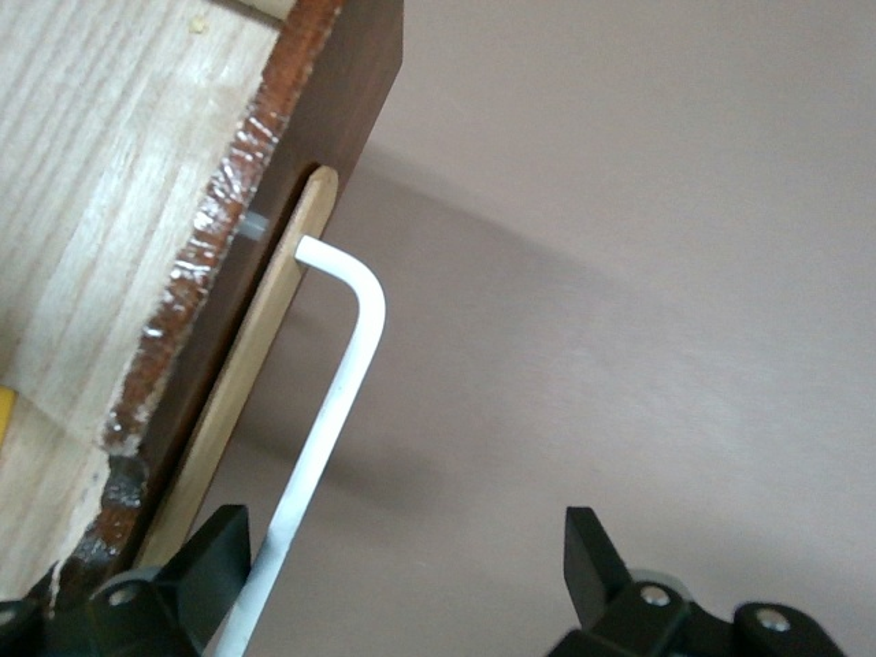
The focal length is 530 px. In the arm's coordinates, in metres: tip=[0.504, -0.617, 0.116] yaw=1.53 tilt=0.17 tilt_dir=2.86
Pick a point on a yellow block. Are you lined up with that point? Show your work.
Yellow block: pixel (7, 396)
Spot straight below the gripper: (414, 467)
Offset right in the image ≈ -0.126 m
Offset up in the image ≈ 0.045 m
Image right, in the arm's axes = (cos(yaw), sin(yaw)) = (cos(1.53), sin(1.53)) = (0.041, 0.999)
Image up, in the arm's axes = (-sin(yaw), cos(yaw)) = (-0.999, 0.041)
Move = offset right × image right + offset up × image up = -0.126 × (0.041, 0.999) + 0.045 × (-0.999, 0.041) = (-0.050, -0.124) m
Target = tip + move = (0.504, -0.617) + (-0.050, -0.124) = (0.454, -0.741) m
Distance to move = √((-0.050)² + (-0.124)²) = 0.134 m
Lined up (within 0.02 m)? 0.134 ≥ 0.02, so no
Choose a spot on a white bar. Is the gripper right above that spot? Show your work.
White bar: pixel (315, 253)
Spot straight below the gripper: (414, 467)
Offset right in the image ≈ -0.022 m
Offset up in the image ≈ 0.080 m
Image right, in the arm's axes = (cos(yaw), sin(yaw)) = (cos(1.53), sin(1.53)) = (0.041, 0.999)
Image up, in the arm's axes = (-sin(yaw), cos(yaw)) = (-0.999, 0.041)
Move = offset right × image right + offset up × image up = -0.022 × (0.041, 0.999) + 0.080 × (-0.999, 0.041) = (-0.081, -0.019) m
Target = tip + move = (0.504, -0.617) + (-0.081, -0.019) = (0.423, -0.636) m
Distance to move = √((-0.081)² + (-0.019)²) = 0.083 m
Lined up (within 0.02 m)? 0.083 ≥ 0.02, so no
